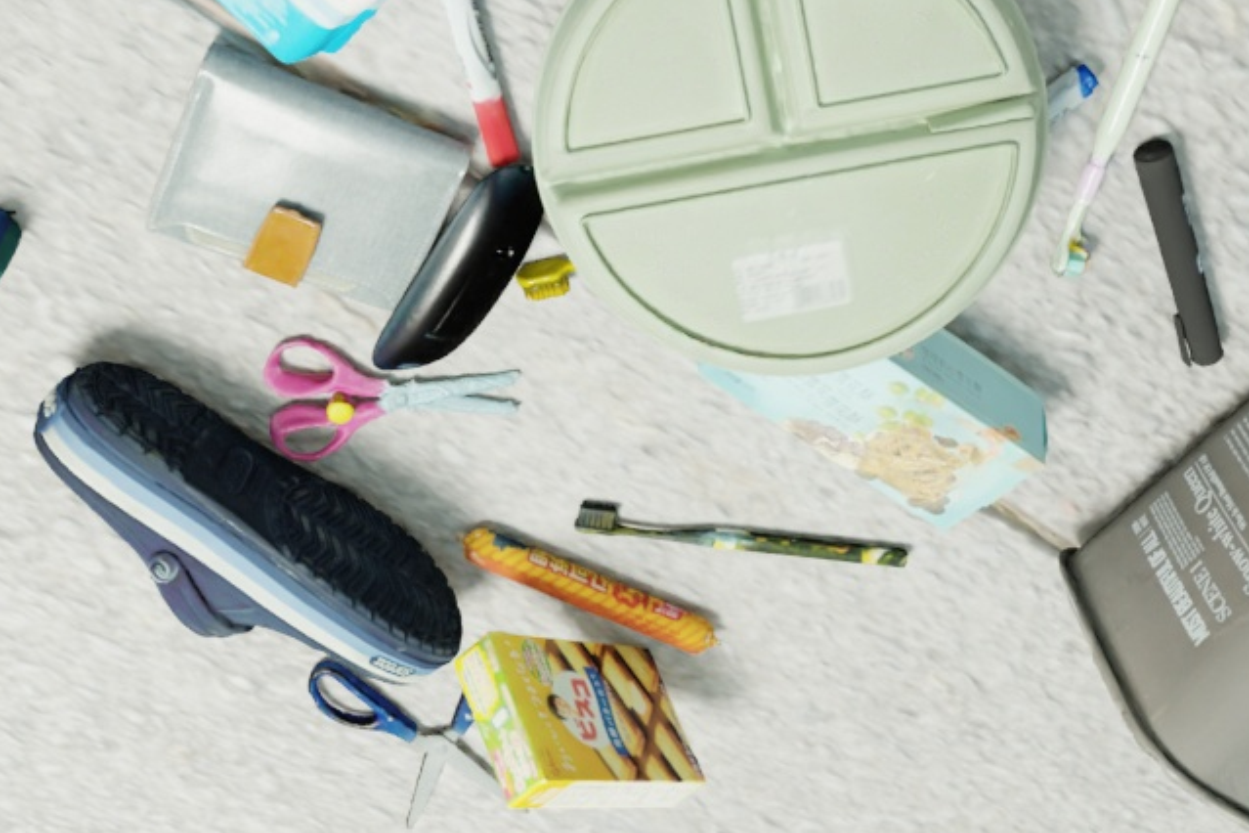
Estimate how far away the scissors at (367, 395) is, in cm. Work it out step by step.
Edges: (263, 375), (519, 375)
True span across the view ≈ 13.2 cm
Span in the image = 519 − 263 = 256 px
Focal length ≈ 1790 px
Distance = focal length × true span / span in the image = 1790 × 13.2 / 256 = 92.3 cm
